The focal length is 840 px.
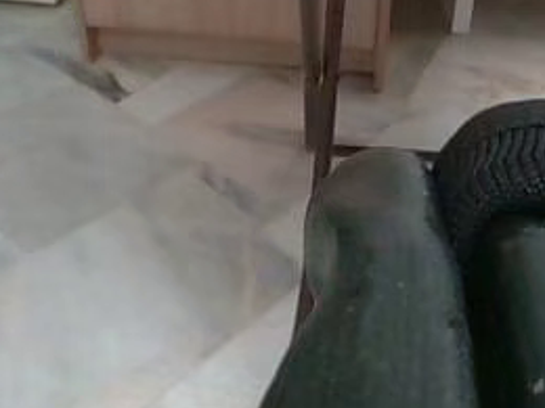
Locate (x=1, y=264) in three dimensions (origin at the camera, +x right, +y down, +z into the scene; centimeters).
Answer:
(-36.5, 8.2, 120.9)

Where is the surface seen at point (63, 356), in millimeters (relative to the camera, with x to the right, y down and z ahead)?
(-250, 186, 1078)

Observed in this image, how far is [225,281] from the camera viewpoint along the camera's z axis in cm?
117.0

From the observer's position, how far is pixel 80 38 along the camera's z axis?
1604 mm

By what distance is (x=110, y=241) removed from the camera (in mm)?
1235

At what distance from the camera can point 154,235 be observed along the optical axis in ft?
4.084

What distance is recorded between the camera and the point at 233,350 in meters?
1.074

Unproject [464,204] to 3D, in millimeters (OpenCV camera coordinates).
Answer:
(18, 0, 76)

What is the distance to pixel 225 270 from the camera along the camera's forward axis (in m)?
1.184

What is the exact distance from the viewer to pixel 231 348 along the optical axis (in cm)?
107.7

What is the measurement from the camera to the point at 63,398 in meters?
1.033

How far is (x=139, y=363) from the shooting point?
1064mm
